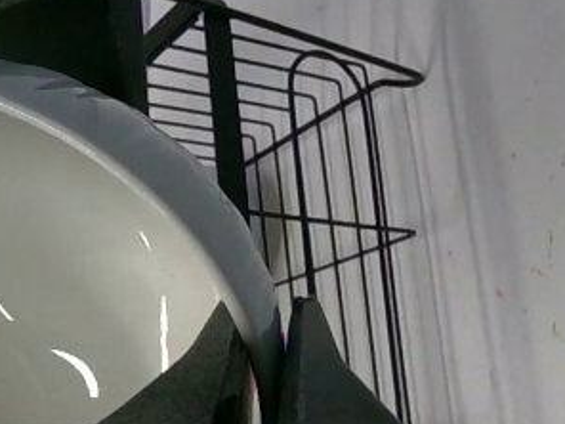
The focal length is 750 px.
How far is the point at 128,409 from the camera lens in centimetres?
8.9

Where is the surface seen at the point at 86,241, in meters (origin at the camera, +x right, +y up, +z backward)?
(-0.039, -0.006, -0.151)

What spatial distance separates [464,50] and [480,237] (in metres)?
0.11

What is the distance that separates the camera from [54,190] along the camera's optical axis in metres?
0.14

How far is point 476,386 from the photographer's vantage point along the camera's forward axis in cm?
39.9

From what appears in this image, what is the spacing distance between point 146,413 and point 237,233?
0.143 ft

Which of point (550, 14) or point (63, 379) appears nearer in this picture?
point (63, 379)

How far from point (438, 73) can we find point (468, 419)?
7.80 inches

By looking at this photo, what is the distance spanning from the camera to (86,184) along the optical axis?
5.63 inches

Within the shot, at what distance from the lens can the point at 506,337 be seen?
384mm

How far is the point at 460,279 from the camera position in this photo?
413 mm

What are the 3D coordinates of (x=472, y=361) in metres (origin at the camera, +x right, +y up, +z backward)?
(0.104, -0.082, -0.402)

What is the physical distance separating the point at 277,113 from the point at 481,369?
0.874ft

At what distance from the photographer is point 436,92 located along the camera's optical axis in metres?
0.44

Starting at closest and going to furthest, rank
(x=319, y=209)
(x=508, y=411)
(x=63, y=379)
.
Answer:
(x=63, y=379) → (x=508, y=411) → (x=319, y=209)

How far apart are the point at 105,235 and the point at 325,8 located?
422mm

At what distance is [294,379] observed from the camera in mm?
98

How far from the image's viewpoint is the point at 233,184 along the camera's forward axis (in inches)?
13.33

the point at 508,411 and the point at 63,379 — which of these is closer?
the point at 63,379

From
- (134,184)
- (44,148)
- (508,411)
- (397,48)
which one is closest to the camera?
(134,184)

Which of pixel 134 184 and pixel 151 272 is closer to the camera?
pixel 134 184

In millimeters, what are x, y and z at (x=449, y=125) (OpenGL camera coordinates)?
(97, 50, -429)

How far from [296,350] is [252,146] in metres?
0.50
